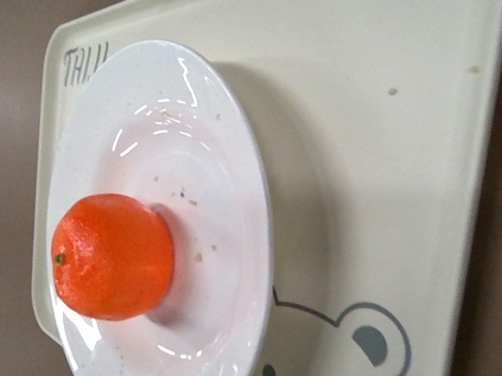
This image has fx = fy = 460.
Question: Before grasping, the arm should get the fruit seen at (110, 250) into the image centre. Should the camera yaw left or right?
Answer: left

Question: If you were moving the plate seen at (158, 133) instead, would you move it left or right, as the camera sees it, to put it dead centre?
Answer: right

